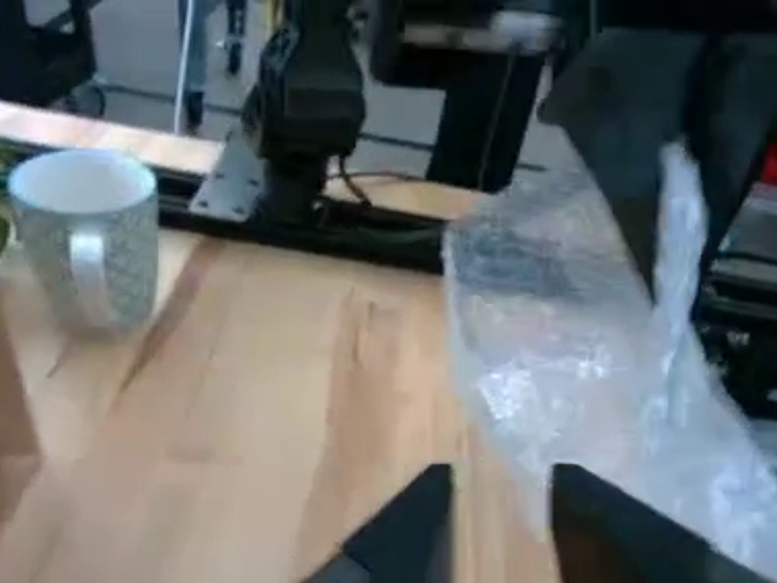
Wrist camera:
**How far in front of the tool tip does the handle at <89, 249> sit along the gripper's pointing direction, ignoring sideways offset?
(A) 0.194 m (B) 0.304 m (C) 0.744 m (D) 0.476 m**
(B) 0.304 m

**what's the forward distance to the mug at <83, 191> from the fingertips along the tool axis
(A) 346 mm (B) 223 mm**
(A) 346 mm

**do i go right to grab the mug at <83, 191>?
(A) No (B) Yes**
(A) No

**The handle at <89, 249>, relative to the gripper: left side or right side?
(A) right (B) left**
(B) left

